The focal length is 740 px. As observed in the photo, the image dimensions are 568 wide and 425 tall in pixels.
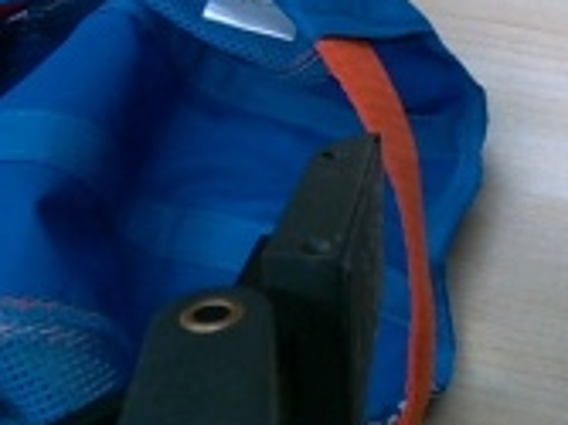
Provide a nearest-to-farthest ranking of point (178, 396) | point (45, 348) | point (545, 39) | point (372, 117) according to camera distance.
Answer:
point (178, 396)
point (372, 117)
point (45, 348)
point (545, 39)

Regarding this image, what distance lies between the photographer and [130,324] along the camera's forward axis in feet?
0.62

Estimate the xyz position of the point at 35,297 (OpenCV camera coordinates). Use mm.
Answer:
(-49, 17, 165)

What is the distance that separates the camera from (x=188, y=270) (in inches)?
7.88

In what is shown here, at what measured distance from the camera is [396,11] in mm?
160

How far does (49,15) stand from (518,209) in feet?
0.49

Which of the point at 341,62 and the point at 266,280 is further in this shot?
the point at 341,62

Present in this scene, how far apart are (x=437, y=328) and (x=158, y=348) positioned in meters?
0.11

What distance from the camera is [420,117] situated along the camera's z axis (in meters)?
0.18

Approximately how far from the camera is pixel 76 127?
18.1 cm

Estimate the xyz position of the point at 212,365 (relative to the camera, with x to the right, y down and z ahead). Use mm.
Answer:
(-6, 13, 68)

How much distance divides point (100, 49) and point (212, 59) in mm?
33

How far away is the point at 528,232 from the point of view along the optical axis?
17.2 centimetres

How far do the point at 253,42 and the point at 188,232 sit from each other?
53 millimetres

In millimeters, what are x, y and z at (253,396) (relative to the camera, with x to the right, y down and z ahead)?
(-2, 15, 64)

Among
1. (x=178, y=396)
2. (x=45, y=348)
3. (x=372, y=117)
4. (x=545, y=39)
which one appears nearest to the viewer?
(x=178, y=396)

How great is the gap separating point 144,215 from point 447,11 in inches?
3.93

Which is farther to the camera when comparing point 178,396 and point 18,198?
point 18,198

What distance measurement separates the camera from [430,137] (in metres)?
0.18

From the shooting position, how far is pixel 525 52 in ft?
0.62

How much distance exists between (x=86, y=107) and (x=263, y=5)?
5.0cm

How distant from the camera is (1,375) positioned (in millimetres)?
167

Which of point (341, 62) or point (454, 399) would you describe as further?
point (454, 399)
